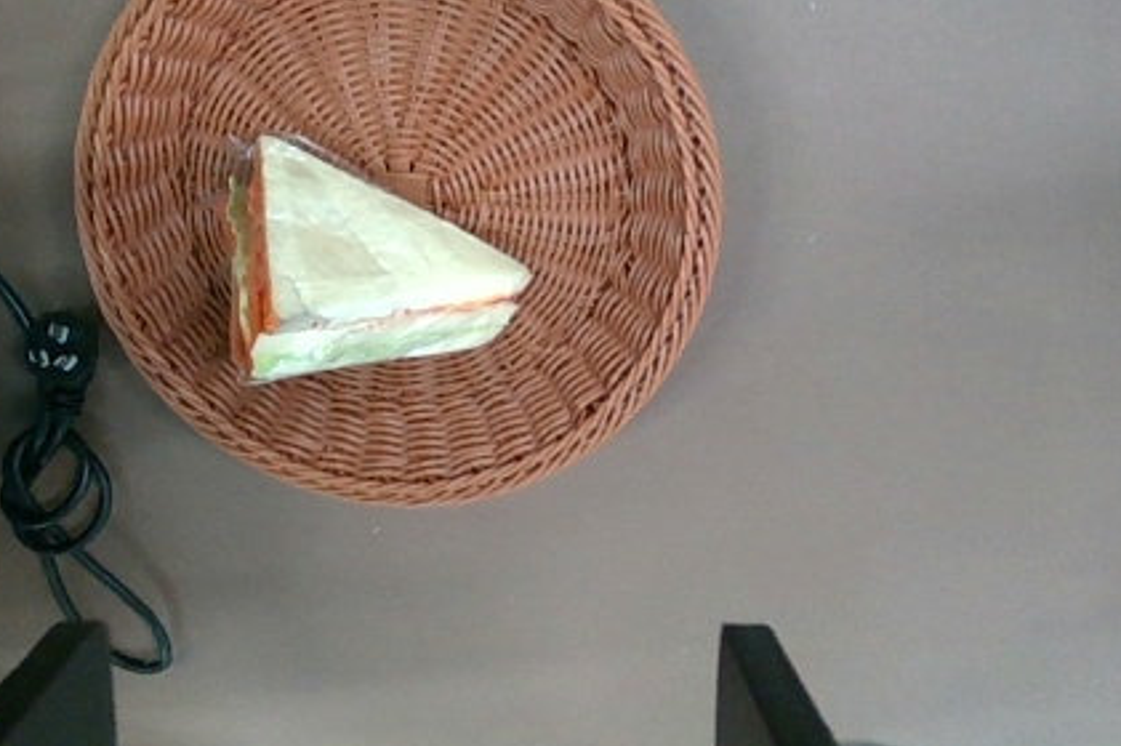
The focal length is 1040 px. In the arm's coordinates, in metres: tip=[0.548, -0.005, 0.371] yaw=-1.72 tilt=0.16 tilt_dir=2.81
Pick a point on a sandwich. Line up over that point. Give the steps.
Sandwich: pixel (352, 275)
Spot straight below the gripper: (491, 184)
Gap right in the picture ≈ -0.055 m
Gap up in the picture ≈ -0.022 m
Picture right, in the arm's axes = (cos(yaw), sin(yaw)) = (cos(-1.72), sin(-1.72)) = (-0.149, -0.989)
Picture up, in the arm's axes = (-sin(yaw), cos(yaw)) = (0.989, -0.149)
Move = gap right · picture right + gap up · picture up = -0.055 · (-0.149, -0.989) + (-0.022) · (0.989, -0.149) = (-0.014, 0.058) m
New position = tip + move = (0.548, -0.005) + (-0.014, 0.058) = (0.534, 0.053) m
Length of the move = √((-0.014)² + 0.058²) = 0.060 m
Lined up already (within 0.02 m)? 0.060 ≥ 0.02, so no
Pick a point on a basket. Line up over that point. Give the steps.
Basket: pixel (424, 27)
Spot straight below the gripper: (491, 184)
Gap right in the picture ≈ -0.030 m
Gap up in the picture ≈ 0.073 m
Picture right, in the arm's axes = (cos(yaw), sin(yaw)) = (cos(-1.72), sin(-1.72)) = (-0.149, -0.989)
Picture up, in the arm's axes = (-sin(yaw), cos(yaw)) = (0.989, -0.149)
Move = gap right · picture right + gap up · picture up = -0.030 · (-0.149, -0.989) + 0.073 · (0.989, -0.149) = (0.077, 0.019) m
New position = tip + move = (0.548, -0.005) + (0.077, 0.019) = (0.625, 0.014) m
Length of the move = √(0.077² + 0.019²) = 0.079 m
Lined up already (within 0.02 m)? 0.079 ≥ 0.02, so no
